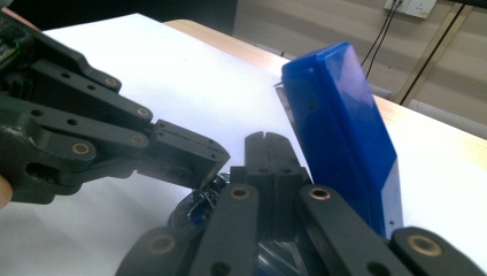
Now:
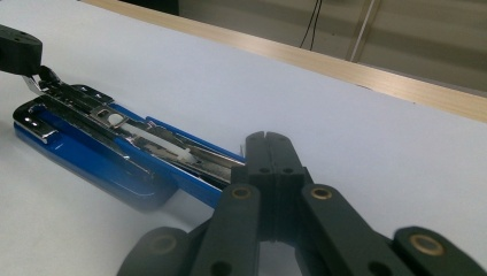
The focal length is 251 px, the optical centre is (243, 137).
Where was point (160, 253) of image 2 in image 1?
on the gripper
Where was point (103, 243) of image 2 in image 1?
out of view
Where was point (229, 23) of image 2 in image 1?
[279, 42]
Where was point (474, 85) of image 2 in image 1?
out of view
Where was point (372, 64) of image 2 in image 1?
[428, 104]
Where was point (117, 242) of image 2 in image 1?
out of view
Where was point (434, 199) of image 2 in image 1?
out of view
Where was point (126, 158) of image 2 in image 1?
out of view
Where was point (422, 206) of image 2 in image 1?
out of view
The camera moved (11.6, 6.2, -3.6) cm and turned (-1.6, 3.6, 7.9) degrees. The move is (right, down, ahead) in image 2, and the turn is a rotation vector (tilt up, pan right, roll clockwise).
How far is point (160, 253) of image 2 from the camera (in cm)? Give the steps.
Match in image 1: it moves with the camera, so can't triangulate
Estimated depth ≈ 4.8 cm
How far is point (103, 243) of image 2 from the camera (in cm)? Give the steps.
Match in image 1: out of view, so can't triangulate
Estimated depth ≈ 12.4 cm
